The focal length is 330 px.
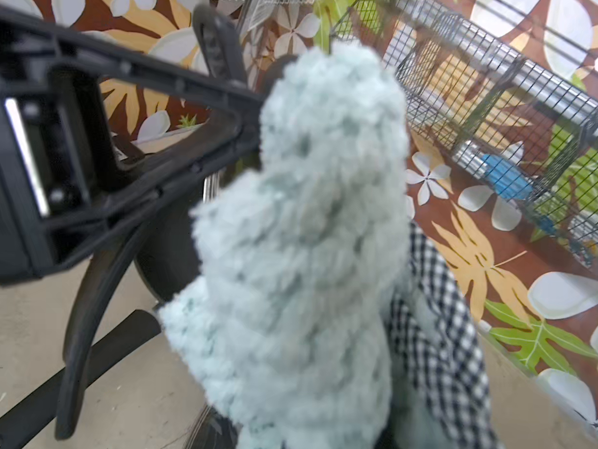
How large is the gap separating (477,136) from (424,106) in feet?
0.336

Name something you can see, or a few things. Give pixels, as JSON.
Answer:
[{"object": "cloth", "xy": [315, 237]}]

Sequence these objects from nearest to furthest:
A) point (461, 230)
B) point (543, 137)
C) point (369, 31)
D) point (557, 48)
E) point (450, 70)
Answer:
point (557, 48), point (543, 137), point (450, 70), point (369, 31), point (461, 230)

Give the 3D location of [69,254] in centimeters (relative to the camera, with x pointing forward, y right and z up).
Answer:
(9.9, -6.3, -0.7)

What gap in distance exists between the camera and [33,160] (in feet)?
0.284

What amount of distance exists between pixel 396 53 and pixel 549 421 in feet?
2.113

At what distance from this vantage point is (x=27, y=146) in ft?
0.278

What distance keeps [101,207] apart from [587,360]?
0.755 meters

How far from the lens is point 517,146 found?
491 millimetres

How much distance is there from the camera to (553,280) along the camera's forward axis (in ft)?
1.762

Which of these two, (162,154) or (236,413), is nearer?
(236,413)

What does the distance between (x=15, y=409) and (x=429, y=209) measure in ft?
2.022

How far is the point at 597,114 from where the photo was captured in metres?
0.386

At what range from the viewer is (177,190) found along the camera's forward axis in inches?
4.32

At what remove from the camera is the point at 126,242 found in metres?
0.119

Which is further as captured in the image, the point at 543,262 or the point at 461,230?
the point at 461,230

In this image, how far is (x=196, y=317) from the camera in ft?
0.292

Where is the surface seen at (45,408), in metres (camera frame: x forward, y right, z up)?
(0.298, -0.204, -0.138)
